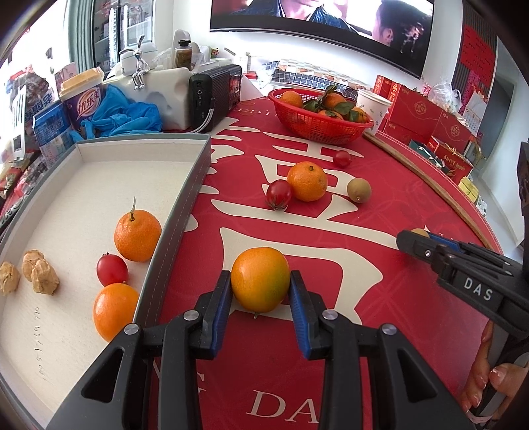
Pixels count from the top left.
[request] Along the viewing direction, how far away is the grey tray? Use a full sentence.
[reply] The camera is separated from the grey tray by 5.1 inches.
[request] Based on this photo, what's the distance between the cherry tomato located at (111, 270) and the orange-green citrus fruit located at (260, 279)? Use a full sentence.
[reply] distance from the cherry tomato to the orange-green citrus fruit is roughly 3.7 inches
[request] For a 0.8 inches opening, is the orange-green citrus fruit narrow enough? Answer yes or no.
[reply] No
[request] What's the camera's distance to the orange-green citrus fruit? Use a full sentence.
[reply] The camera is separated from the orange-green citrus fruit by 3.9 inches.
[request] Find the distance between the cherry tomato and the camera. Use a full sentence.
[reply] The cherry tomato lies at roughly 4.0 inches from the camera.
